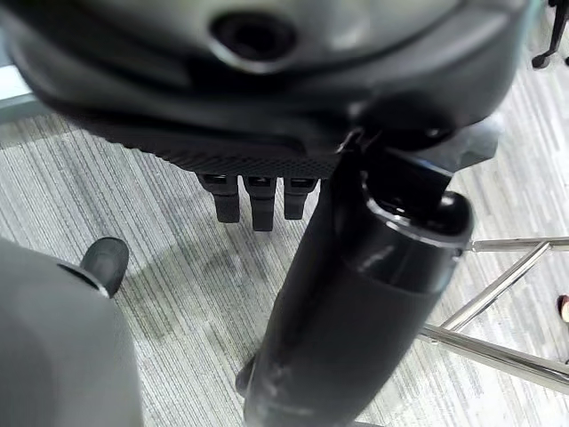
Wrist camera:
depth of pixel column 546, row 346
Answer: 90.4 centimeters.
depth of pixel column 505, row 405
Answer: 81.0 centimeters.
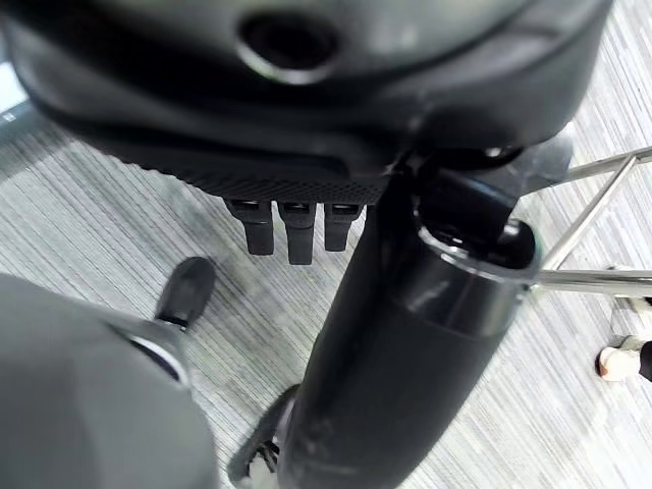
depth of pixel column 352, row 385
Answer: 7.8 centimeters.
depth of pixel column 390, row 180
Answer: 6.9 centimeters.
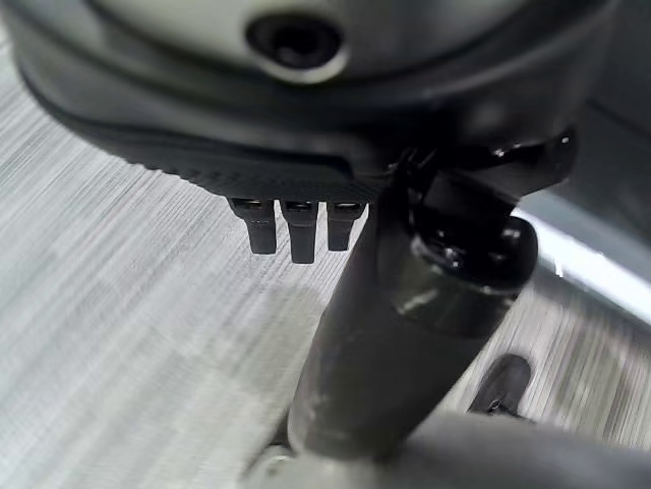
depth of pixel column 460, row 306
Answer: 6.1 centimeters.
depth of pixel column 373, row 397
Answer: 8.5 centimeters.
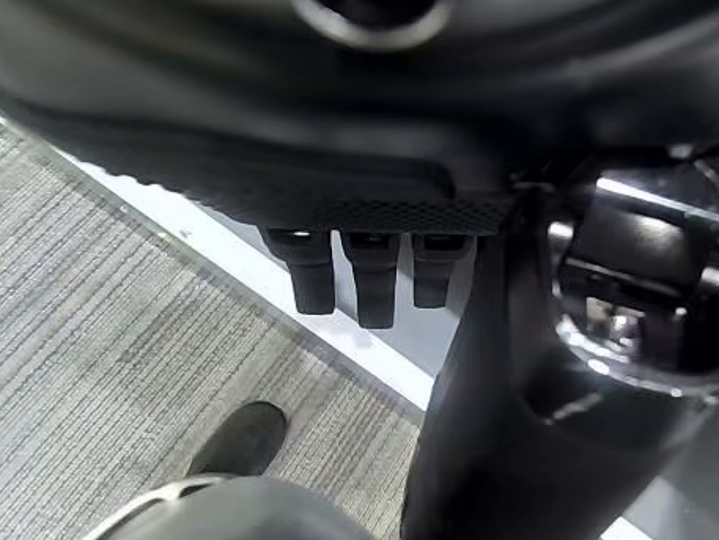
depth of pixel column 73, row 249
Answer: 57.8 centimeters.
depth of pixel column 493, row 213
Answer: 7.2 centimeters.
